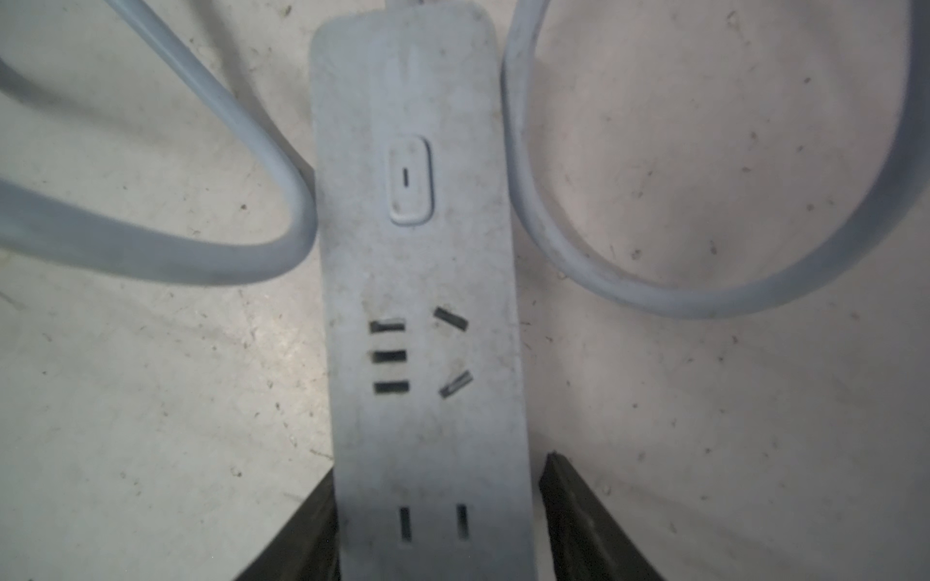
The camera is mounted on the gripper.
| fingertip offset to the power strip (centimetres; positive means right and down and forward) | +0, -4, -1 |
